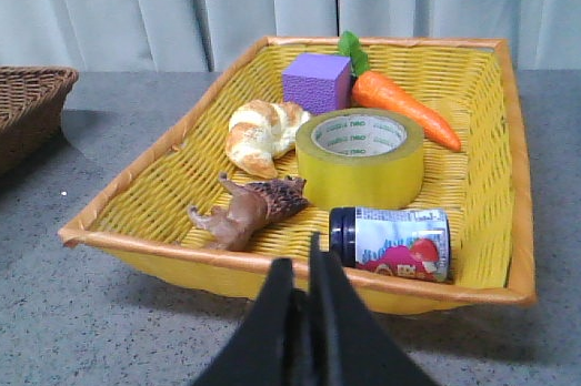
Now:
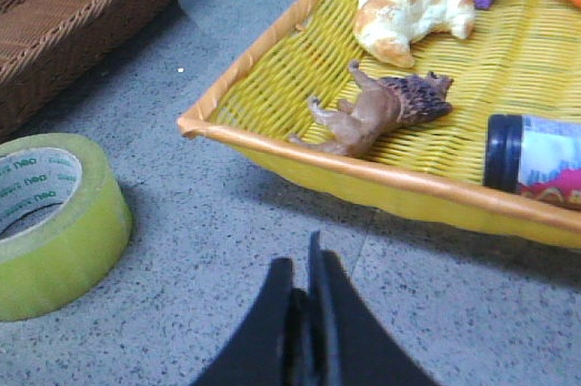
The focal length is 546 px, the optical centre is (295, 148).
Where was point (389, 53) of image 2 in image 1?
[255, 167]
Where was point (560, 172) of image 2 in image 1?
[385, 250]
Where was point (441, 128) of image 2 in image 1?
[300, 225]
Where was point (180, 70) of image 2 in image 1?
[64, 193]
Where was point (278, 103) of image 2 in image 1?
[157, 213]
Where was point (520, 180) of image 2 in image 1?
[357, 259]
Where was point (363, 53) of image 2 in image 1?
[235, 169]
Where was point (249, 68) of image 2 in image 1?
[128, 183]
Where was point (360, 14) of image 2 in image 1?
[230, 136]
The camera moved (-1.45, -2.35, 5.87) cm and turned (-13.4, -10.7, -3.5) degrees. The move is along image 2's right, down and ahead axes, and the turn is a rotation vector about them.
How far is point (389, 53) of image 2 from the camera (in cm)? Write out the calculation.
In image 1: (255, 167)
Lens distortion: small
Without the rotation = (255, 167) rotated by (13.4, 10.7, 3.5) degrees = (361, 38)
Parallax in x = 361 - 389 = -28 px
Pixels from centre = 361 - 295 = 66 px
Depth = (focal length * move right - pixels from centre * move ahead) / parallax = (546 * (-1.45) - 66 * 5.87) / (-28) = (-791.7 - 387.42) / (-28) = -1179.12 / (-28) = 42.1 cm
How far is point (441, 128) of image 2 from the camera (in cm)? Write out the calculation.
In image 1: (300, 225)
Lens distortion: small
Without the rotation = (300, 225) rotated by (13.4, 10.7, 3.5) degrees = (403, 100)
Parallax in x = 403 - 441 = -38 px
Pixels from centre = 403 - 295 = 108 px
Depth = (focal length * move right - pixels from centre * move ahead) / parallax = (546 * (-1.45) - 108 * 5.87) / (-38) = (-791.7 - 633.96) / (-38) = -1425.66 / (-38) = 37.5 cm
